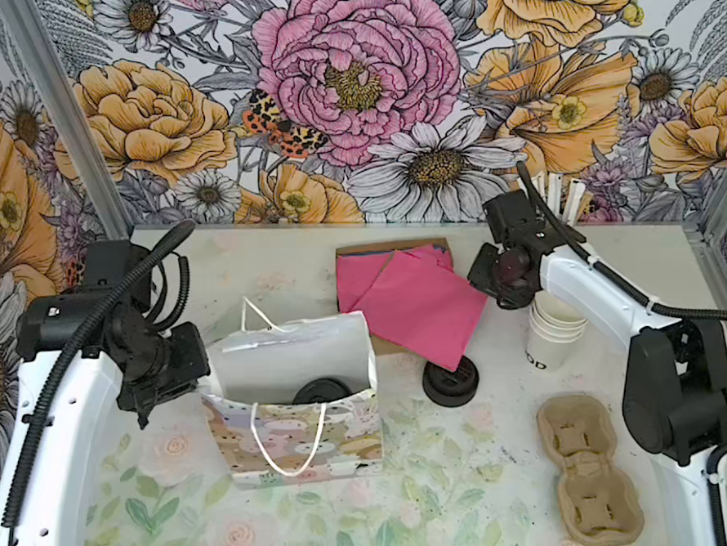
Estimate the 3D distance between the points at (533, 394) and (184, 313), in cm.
59.0
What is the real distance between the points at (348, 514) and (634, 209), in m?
0.821
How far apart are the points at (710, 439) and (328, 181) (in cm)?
80.2
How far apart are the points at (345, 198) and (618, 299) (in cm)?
68.7
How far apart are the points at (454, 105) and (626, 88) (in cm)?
28.9
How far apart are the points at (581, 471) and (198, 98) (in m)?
0.848
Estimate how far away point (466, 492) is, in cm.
89.9
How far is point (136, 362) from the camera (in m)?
0.584
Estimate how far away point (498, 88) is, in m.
1.046
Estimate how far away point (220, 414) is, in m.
0.716
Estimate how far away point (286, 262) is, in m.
1.243
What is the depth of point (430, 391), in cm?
98.6
